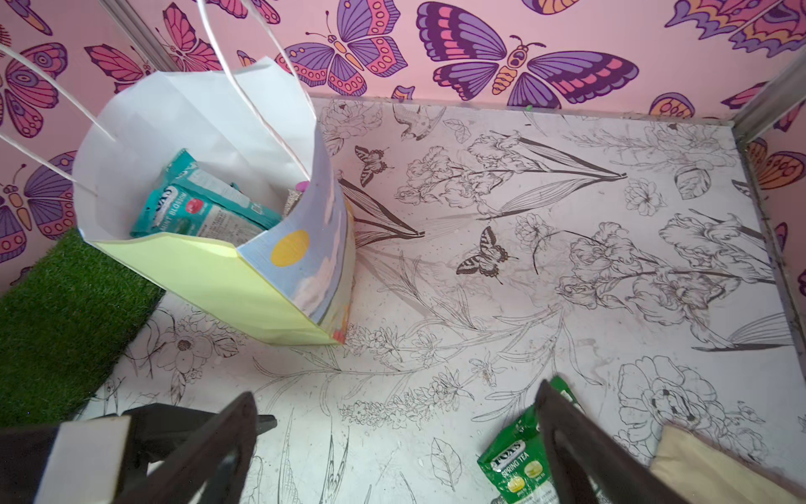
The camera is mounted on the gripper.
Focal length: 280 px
jaw tips to the tan cloth at [709, 478] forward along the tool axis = 3.9 inches
finger-to-teal packet at [513, 463] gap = 11.4 inches
the tan cloth at [709, 478] lateral offset from the jaws = 12.5 inches to the right
